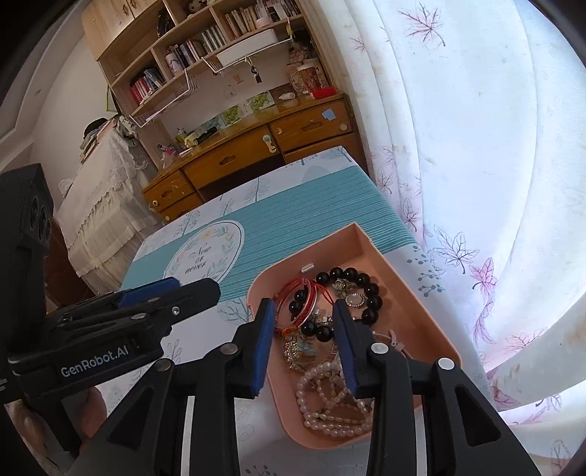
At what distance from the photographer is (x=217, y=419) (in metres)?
0.047

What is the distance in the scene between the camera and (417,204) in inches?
19.95

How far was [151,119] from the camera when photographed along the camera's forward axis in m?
0.928

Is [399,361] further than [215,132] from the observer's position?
No

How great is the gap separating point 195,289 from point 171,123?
1685 millimetres

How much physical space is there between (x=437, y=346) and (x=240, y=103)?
1.565 meters

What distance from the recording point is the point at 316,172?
444mm

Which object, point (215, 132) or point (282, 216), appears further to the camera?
point (215, 132)

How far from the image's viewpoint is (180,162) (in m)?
0.994

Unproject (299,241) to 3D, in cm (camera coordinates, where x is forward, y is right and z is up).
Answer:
(31.7, -0.5, 1.5)

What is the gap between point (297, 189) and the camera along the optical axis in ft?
1.384

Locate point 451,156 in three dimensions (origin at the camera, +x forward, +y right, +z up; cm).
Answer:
(23.1, 19.9, 12.8)

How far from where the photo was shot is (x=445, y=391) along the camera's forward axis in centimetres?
5.0

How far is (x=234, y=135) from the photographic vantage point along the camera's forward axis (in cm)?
86.4

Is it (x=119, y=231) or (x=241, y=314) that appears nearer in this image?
(x=241, y=314)

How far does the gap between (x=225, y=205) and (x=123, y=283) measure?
37.4cm

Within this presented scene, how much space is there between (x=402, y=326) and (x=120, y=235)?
5.244 feet
